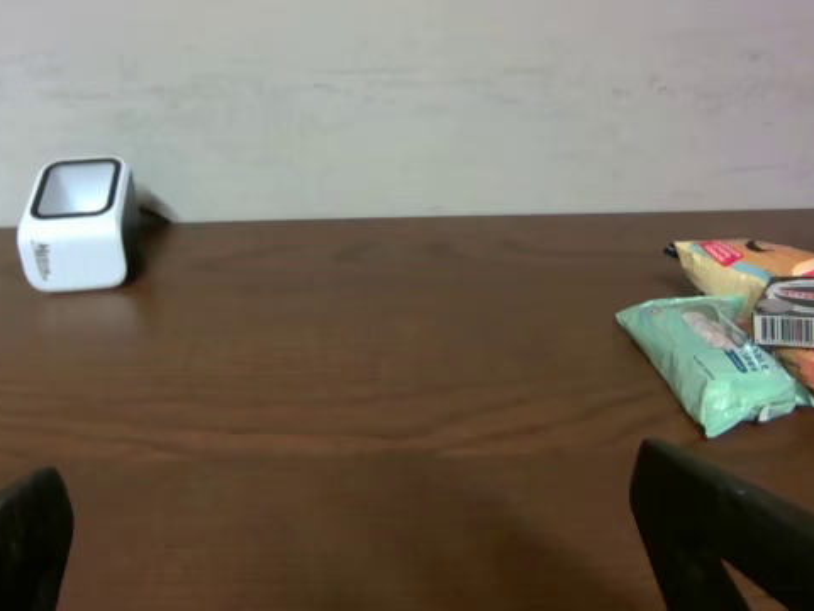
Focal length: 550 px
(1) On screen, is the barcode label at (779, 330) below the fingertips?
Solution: No.
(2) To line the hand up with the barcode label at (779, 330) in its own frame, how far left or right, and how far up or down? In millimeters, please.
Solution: Right by 265 millimeters and down by 80 millimeters.
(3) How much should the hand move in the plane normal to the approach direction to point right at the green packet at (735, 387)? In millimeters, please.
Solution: Right by 233 millimeters and down by 107 millimeters.
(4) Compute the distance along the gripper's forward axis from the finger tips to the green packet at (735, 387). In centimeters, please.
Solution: Approx. 20.0 centimeters.
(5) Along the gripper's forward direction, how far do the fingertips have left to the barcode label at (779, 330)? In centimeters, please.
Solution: Approx. 22.1 centimeters.
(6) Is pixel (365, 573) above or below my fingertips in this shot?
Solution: Below.
